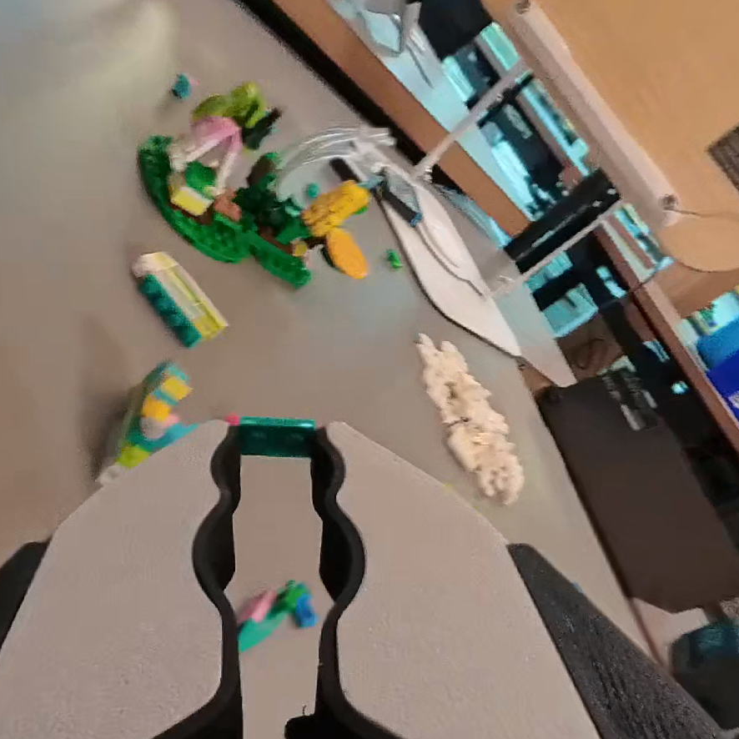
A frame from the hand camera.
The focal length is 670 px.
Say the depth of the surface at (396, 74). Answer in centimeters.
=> 77.4 centimeters
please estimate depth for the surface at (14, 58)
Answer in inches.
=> 11.7 inches
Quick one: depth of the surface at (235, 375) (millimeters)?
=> 282 millimeters
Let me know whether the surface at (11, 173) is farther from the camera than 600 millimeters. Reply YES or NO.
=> NO
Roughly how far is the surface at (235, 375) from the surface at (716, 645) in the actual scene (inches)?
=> 16.2 inches
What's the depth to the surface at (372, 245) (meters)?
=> 0.534 meters
